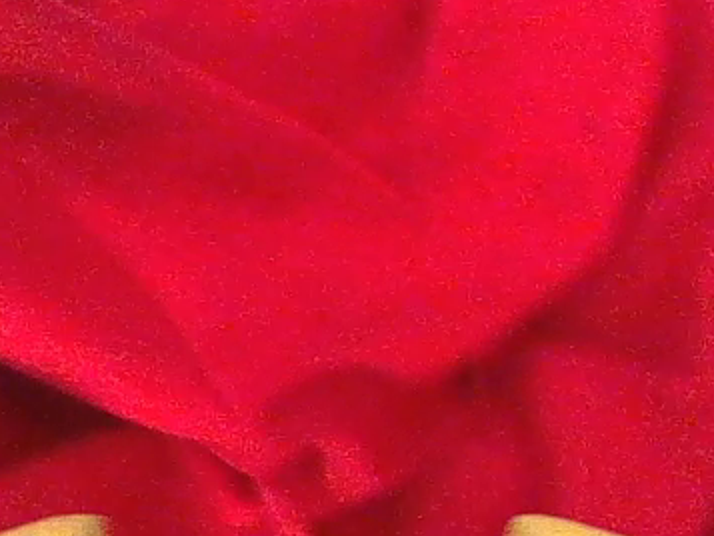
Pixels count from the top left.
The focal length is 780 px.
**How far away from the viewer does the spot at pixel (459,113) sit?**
19.7 cm

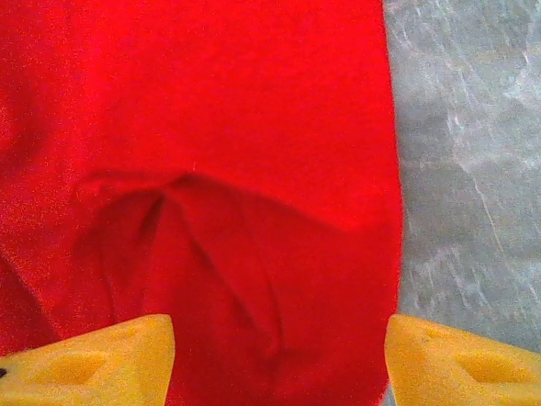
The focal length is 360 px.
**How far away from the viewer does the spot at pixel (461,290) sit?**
11.8 cm

